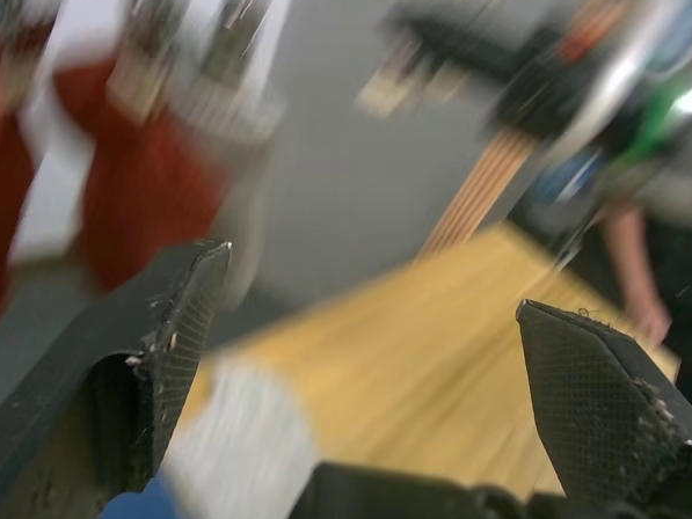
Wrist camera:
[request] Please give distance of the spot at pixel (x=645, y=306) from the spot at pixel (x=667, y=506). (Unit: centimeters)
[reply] 73.1 centimeters.
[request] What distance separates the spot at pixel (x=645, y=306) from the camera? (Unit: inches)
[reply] 26.3 inches.
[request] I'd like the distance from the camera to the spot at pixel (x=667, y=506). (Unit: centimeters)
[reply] 6.0 centimeters.
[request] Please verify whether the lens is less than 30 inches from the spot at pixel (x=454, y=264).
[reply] Yes.
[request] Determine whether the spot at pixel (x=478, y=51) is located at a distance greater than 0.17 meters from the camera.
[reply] Yes.
